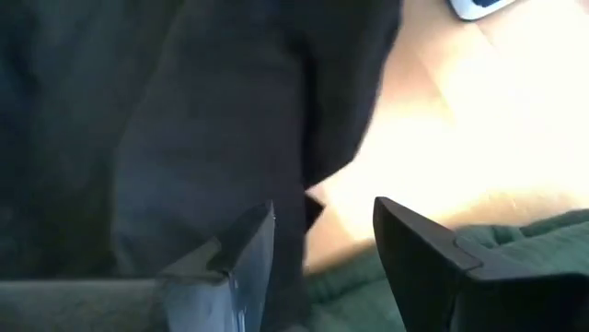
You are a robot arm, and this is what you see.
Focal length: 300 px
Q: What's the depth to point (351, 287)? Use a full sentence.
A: The camera is separated from point (351, 287) by 15.5cm.
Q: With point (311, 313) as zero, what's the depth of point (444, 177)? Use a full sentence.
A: Compared with point (311, 313), point (444, 177) is farther from the lens by 2.7cm.
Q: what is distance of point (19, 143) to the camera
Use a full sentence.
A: Point (19, 143) sits 15.2cm from the camera.
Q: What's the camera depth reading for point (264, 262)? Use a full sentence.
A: From the viewpoint of this photo, point (264, 262) is 9.2cm away.
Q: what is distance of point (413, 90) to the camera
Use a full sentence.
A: The range from the camera to point (413, 90) is 17.6cm.
